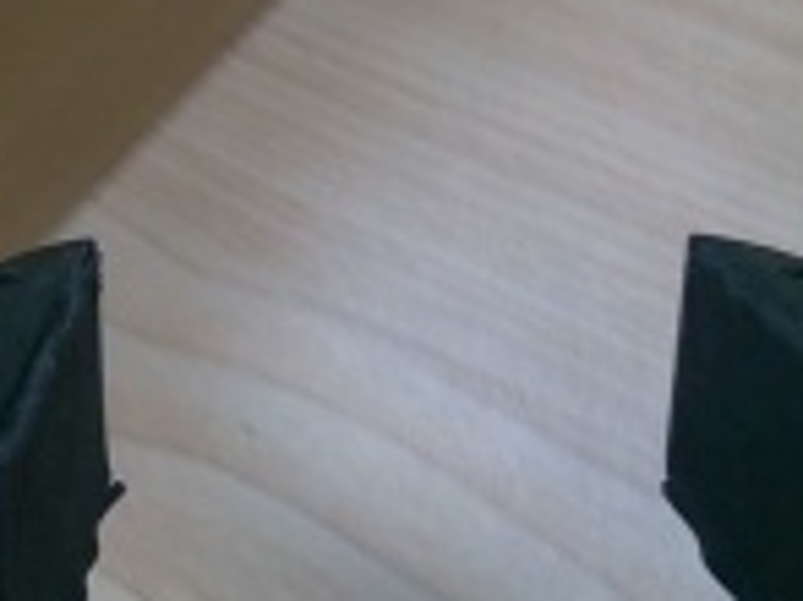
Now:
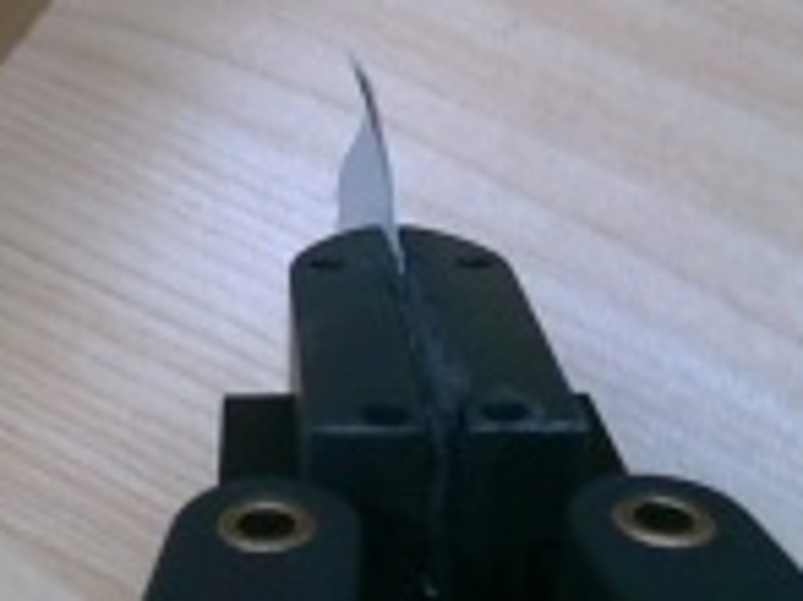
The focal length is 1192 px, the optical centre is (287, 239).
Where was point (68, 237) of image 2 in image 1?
[435, 73]
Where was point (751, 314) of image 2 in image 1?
out of view
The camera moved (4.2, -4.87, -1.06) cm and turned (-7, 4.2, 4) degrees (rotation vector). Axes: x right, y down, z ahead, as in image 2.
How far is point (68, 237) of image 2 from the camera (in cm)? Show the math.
Same point in image 1: (435, 73)
Lens distortion: small
With the camera's turn undone = (435, 73) rotated by (7, -4.2, -4) degrees = (332, -84)
Disparity in y = -84 - 237 = -321 px
Pixels from centre = -84 - 239 = -323 px
Depth = (focal length * move down - pixels from centre * move ahead) / disparity = (1192 * (-4.87) - (-323) * (-1.06)) / (-321) = (-5805.04 - 342.38) / (-321) = -6147.42 / (-321) = 19.2 cm
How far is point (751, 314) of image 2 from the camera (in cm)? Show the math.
Same point in image 1: out of view, so can't triangulate
Estimated depth ~ 17.4 cm
